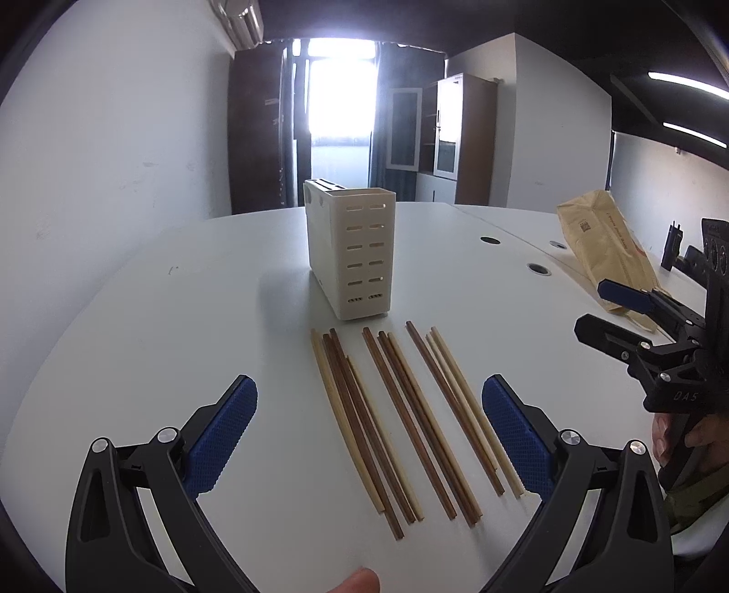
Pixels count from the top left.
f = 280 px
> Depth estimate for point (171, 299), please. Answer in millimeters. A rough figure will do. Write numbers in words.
Four hundred millimetres.
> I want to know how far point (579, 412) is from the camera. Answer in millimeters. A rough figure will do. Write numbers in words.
Two hundred twenty-seven millimetres.
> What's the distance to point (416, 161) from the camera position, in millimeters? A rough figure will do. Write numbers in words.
Two thousand eight hundred thirty millimetres.
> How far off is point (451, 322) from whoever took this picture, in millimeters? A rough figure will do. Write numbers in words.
Three hundred seventy-three millimetres.
